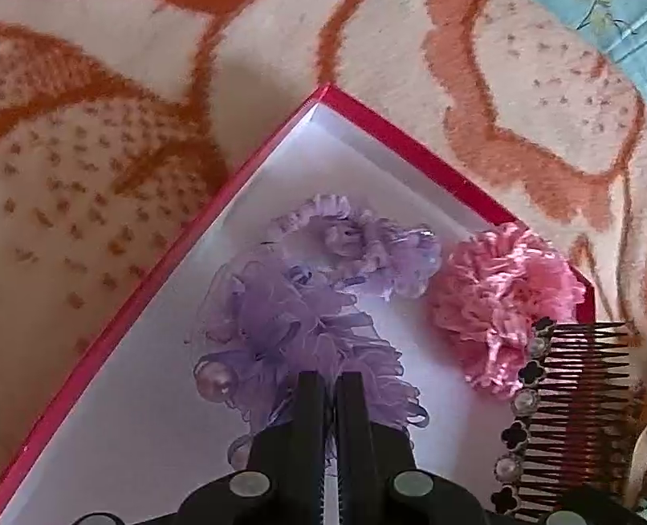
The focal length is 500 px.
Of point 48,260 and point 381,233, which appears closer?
point 48,260

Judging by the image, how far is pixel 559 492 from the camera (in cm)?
15.1

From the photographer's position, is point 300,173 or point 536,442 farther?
point 300,173

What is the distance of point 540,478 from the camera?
15.6 cm

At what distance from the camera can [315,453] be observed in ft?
0.30

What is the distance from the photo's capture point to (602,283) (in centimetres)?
35.1

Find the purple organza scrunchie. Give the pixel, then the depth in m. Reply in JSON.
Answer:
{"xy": [299, 342], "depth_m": 0.135}

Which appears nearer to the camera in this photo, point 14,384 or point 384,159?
point 14,384

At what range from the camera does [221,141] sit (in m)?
0.25

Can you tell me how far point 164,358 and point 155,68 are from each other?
165 mm

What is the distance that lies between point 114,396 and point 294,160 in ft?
0.48

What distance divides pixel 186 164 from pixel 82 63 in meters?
0.09

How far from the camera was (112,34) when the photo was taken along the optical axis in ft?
0.80

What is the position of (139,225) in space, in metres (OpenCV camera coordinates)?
(-0.078, -0.015, 0.199)

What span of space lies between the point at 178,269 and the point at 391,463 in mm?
128

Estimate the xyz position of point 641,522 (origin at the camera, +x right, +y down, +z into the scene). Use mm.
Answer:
(110, 91, 128)

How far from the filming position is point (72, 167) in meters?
0.20

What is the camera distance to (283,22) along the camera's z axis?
313 millimetres
